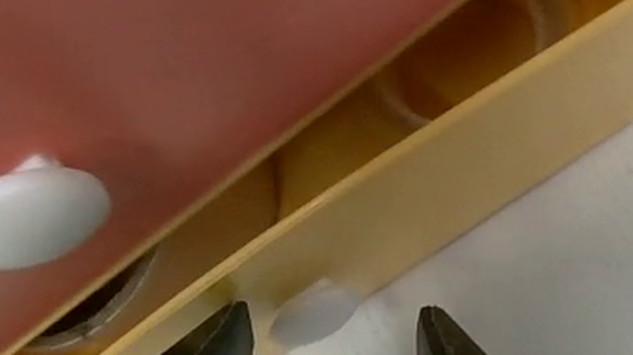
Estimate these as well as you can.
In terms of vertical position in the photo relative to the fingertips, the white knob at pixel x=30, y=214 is further up.
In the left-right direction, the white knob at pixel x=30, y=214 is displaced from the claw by 36 mm to the left.
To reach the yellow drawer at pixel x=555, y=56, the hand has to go right.
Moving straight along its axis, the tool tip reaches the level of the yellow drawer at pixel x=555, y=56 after 26 mm.
